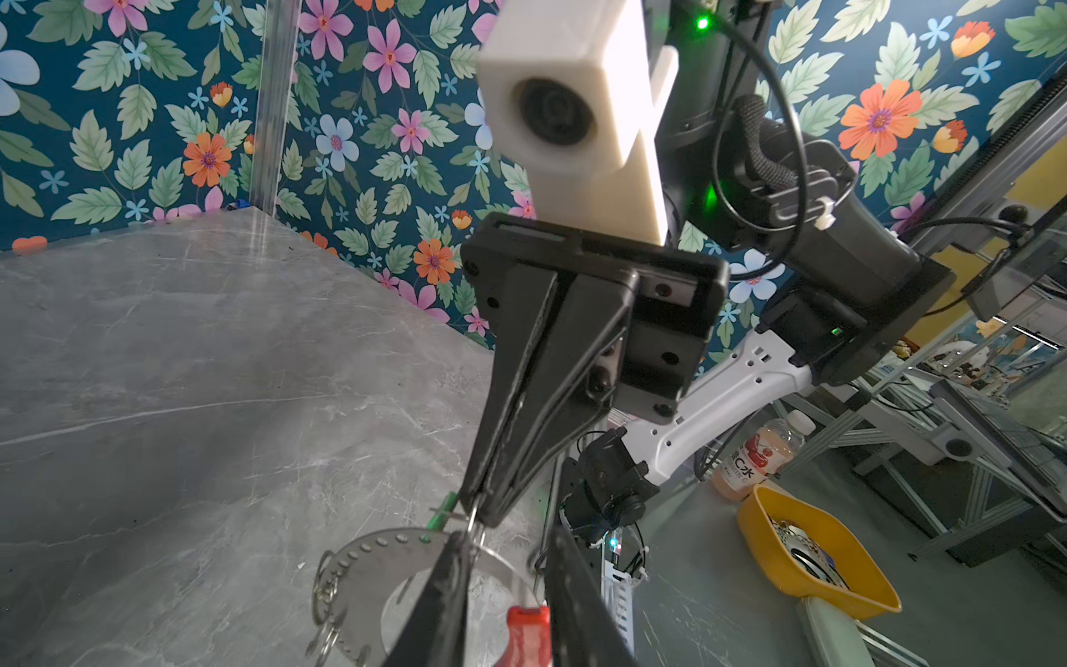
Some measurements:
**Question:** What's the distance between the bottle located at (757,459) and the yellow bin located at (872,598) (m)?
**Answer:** around 0.26 metres

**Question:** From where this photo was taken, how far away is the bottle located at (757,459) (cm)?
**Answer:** around 66 centimetres

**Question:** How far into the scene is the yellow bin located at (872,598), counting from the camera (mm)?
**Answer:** around 621 millimetres

